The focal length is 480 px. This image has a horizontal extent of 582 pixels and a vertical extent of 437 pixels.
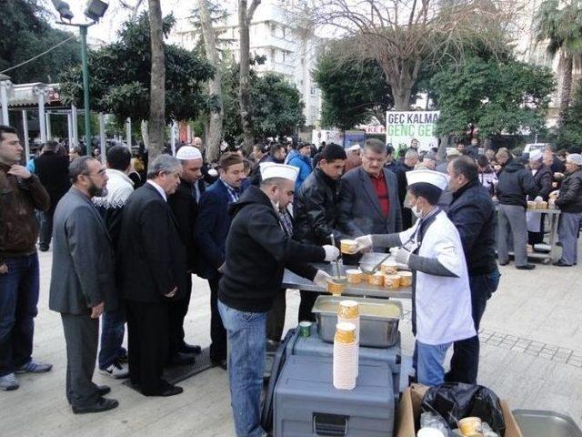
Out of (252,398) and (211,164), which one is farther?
(211,164)

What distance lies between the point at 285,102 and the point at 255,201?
19.4 meters

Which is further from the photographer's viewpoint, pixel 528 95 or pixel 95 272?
pixel 528 95

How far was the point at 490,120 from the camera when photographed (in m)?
20.7

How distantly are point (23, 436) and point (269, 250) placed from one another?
221 centimetres

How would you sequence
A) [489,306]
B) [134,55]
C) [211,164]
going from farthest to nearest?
[211,164] → [134,55] → [489,306]

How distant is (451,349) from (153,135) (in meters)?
6.72

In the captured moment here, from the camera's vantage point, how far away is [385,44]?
16531 millimetres

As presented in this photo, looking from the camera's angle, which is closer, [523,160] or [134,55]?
[523,160]

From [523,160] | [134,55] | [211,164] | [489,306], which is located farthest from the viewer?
[211,164]

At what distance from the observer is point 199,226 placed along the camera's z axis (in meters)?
3.97

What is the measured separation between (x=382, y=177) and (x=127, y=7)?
903 centimetres

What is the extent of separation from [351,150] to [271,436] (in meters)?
6.08

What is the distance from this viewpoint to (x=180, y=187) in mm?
4105

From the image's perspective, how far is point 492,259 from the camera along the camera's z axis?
3658 millimetres

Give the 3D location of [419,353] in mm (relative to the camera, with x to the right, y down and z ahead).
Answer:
(864, 907, 3215)

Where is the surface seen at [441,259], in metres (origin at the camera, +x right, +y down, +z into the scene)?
(0.92, 0.25, 2.92)

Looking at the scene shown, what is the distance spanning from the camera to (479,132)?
2112cm

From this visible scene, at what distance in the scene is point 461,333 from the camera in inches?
121

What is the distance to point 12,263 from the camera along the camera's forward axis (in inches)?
147

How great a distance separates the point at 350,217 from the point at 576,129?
70.6 ft

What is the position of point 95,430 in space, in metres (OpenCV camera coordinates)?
(-1.35, 1.46, 3.31)

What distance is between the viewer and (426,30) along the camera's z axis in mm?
15688
